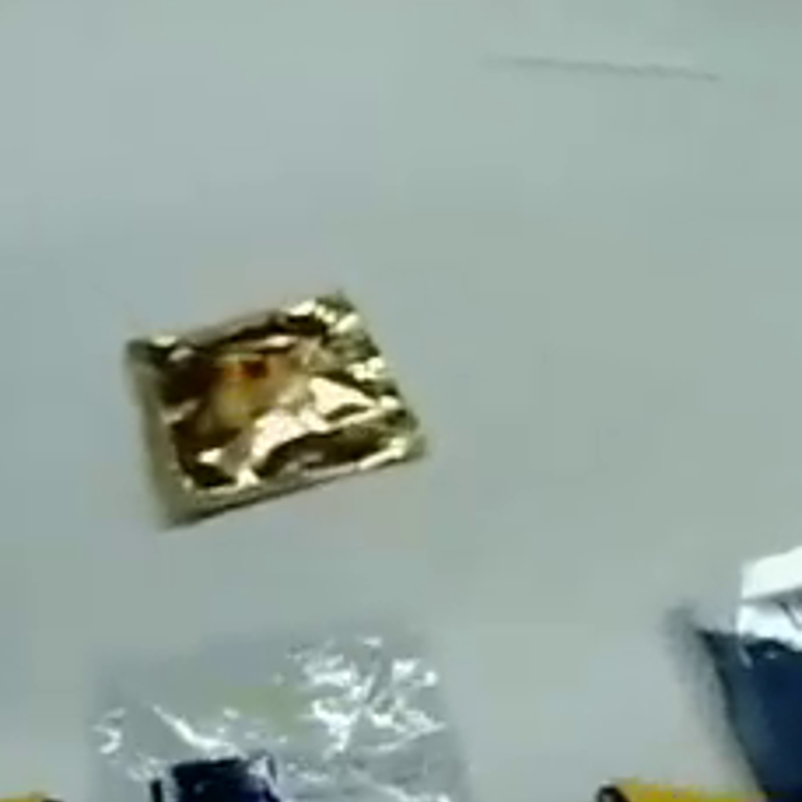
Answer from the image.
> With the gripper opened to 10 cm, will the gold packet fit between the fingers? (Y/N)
Y
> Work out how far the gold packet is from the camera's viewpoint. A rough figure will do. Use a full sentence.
In this image, the depth of the gold packet is roughly 19 cm.
